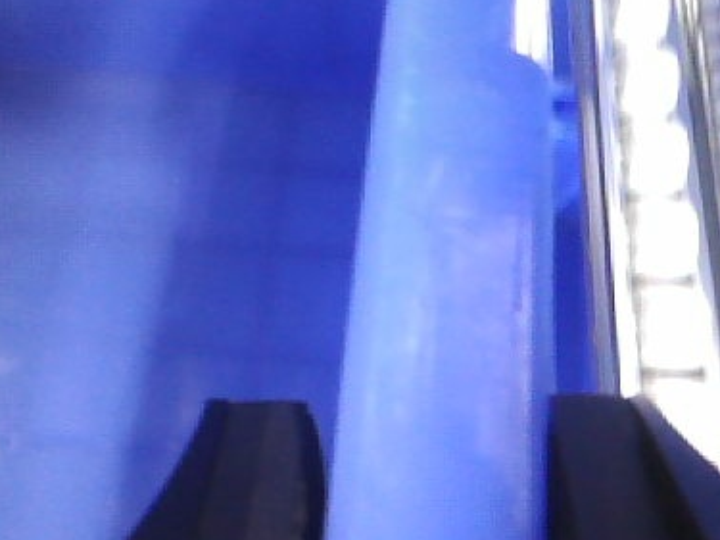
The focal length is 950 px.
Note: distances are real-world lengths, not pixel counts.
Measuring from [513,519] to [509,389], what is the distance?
0.014 meters

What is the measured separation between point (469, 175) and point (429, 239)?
11 millimetres

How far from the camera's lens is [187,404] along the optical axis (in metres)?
0.280

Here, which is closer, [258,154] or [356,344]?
[356,344]

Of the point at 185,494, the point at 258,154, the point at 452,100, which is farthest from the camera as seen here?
the point at 258,154

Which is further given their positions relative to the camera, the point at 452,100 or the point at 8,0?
the point at 8,0

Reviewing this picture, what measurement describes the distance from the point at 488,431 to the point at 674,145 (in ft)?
0.971

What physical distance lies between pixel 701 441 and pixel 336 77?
0.200 meters

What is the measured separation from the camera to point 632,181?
1.199 ft

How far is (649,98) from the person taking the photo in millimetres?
379

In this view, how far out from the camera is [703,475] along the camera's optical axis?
0.095 m

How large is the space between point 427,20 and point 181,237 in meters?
0.182

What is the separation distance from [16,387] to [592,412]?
0.206 meters

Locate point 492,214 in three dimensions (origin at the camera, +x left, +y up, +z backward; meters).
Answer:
(-0.016, 0.007, -0.117)

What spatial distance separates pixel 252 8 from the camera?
269mm

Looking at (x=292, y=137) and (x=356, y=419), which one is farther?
(x=292, y=137)

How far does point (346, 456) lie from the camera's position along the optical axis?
4.12 inches

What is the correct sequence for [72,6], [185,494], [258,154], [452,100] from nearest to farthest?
[185,494], [452,100], [72,6], [258,154]

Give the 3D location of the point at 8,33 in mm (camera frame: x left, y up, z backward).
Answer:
(103, 70, -283)

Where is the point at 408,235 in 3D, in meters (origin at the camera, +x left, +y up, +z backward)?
(-0.006, 0.004, -0.114)

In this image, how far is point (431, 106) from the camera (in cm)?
12.4

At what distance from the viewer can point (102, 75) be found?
0.964 feet

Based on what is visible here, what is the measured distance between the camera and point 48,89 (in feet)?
0.973
